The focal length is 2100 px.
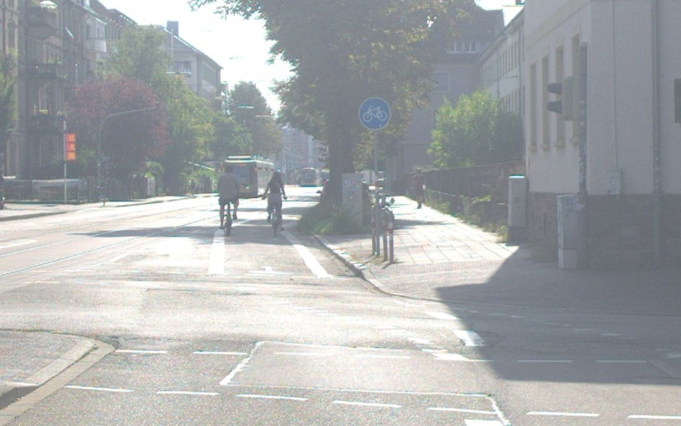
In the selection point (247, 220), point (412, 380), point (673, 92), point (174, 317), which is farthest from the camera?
point (247, 220)

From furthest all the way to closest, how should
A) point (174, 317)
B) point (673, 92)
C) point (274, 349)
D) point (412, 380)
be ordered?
point (673, 92)
point (174, 317)
point (274, 349)
point (412, 380)

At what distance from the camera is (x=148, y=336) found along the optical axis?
1961 cm

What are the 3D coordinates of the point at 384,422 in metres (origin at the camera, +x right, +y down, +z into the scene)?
(0.29, 1.36, 13.74)

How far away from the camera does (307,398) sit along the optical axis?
15.1 m

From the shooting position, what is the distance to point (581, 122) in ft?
117

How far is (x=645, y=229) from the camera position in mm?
30225

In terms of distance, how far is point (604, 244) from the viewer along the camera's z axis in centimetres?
3044

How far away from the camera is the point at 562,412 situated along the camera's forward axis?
14.5 metres

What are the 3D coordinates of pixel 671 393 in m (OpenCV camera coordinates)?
(2.51, 1.35, 15.90)

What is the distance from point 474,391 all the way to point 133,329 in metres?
5.38

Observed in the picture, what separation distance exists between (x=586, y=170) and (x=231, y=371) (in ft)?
60.3

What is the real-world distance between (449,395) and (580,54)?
20663 millimetres

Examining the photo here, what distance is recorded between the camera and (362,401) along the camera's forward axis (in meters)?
14.9

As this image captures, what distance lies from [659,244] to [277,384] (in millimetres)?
15016

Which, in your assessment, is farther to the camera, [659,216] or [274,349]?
[659,216]

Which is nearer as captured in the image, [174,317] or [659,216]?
[174,317]

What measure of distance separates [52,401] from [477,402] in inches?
120

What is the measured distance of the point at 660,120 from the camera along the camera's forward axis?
30.1m

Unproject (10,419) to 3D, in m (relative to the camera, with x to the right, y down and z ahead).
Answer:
(-2.08, 1.30, 13.31)

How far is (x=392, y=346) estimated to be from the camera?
1955 cm

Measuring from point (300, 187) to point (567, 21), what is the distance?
17.0 metres
